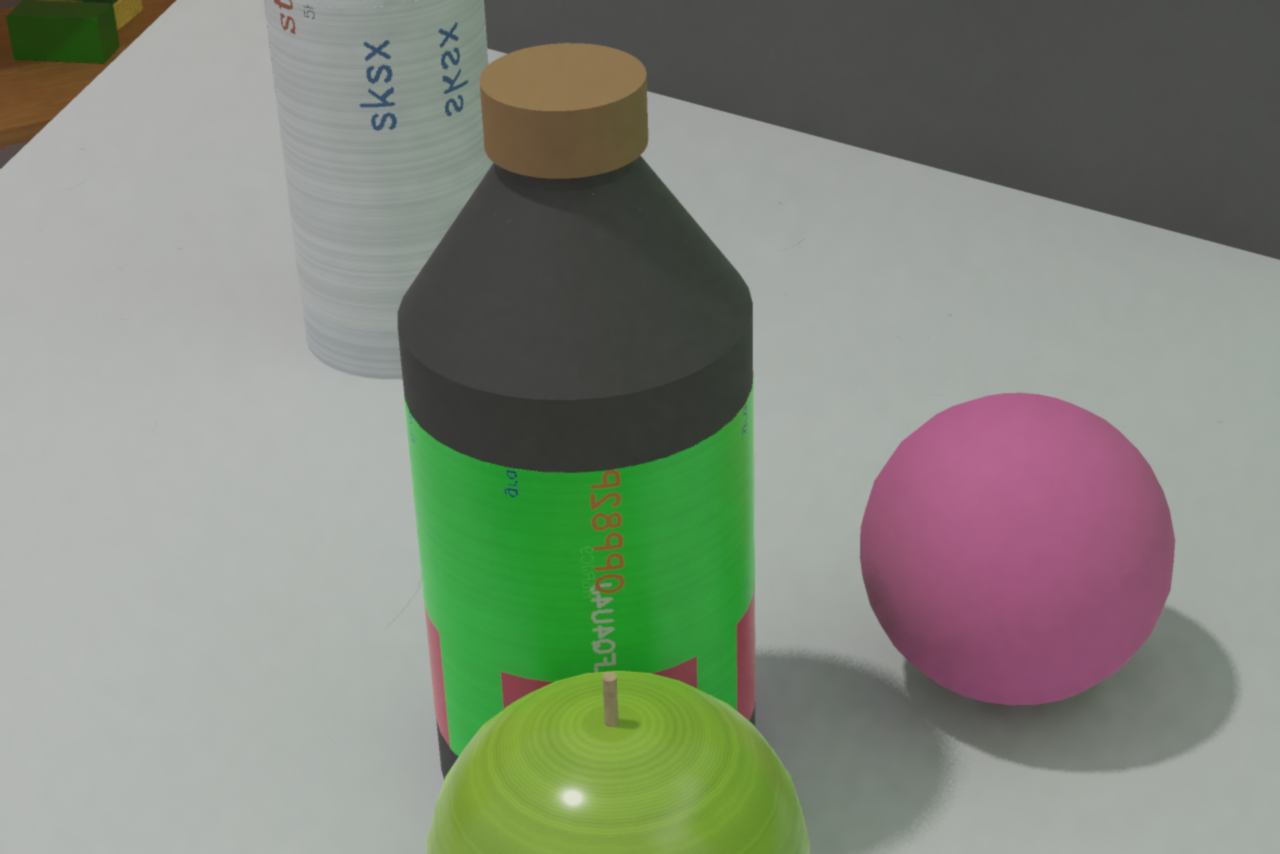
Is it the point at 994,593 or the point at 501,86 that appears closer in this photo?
the point at 501,86

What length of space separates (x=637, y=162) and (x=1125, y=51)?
293 mm

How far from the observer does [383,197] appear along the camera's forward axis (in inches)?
23.93

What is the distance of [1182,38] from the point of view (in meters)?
0.665

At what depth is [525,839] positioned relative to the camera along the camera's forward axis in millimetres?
398

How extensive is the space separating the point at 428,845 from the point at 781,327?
0.868 feet

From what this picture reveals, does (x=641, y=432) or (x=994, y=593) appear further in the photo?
(x=994, y=593)

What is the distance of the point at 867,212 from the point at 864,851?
0.283 m

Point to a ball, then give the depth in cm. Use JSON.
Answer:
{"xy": [1017, 549], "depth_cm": 47.1}

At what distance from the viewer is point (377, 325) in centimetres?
62.8

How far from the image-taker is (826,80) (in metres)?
0.747

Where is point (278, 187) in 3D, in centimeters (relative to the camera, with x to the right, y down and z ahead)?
(-11.4, -7.5, 74.0)

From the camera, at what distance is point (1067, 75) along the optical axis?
2.274ft

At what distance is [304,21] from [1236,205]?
10.83 inches

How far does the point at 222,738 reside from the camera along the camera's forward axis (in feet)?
1.675

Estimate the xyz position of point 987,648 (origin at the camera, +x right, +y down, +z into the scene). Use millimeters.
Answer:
(71, 45, 478)

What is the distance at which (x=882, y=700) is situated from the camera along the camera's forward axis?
0.514 metres

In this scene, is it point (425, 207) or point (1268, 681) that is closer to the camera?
point (1268, 681)
